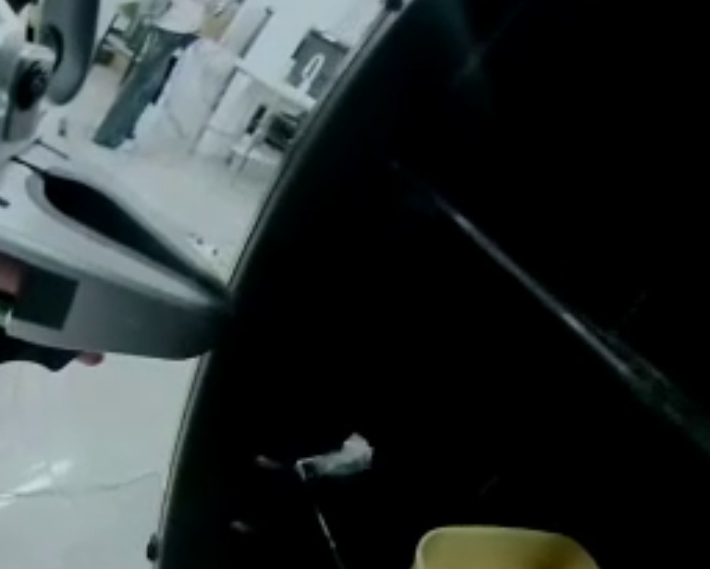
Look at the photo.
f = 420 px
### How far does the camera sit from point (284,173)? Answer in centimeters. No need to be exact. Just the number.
21

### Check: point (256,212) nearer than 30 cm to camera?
yes

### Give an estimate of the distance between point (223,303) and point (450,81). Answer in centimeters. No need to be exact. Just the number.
13

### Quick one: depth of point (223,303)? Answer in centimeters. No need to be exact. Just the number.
18

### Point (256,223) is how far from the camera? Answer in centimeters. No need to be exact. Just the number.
22

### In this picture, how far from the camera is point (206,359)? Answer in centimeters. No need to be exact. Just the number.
24

